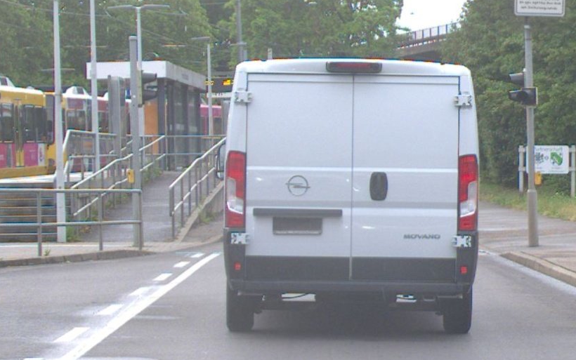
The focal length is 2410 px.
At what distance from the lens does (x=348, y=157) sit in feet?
60.1

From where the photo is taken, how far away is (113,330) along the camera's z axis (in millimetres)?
18322

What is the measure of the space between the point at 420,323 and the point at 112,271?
26.2 feet

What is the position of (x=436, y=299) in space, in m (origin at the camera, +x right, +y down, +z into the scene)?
(1.18, 0.95, 19.16)

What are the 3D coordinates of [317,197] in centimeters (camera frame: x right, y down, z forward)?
(22, 13, 1833)

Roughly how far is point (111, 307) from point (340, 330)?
2930 mm

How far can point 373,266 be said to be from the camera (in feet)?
60.3

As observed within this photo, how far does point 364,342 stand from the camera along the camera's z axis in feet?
59.3

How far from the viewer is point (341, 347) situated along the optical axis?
17228mm

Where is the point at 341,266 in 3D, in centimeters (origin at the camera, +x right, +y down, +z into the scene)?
(41, 65, 1836)

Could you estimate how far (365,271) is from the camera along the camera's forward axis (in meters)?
18.3

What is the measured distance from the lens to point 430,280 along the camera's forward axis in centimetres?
1824

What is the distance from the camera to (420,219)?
721 inches

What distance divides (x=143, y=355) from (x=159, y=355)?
0.12m

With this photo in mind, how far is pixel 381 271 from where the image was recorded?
18306 mm

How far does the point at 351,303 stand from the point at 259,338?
127cm

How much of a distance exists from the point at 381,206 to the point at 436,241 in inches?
19.4
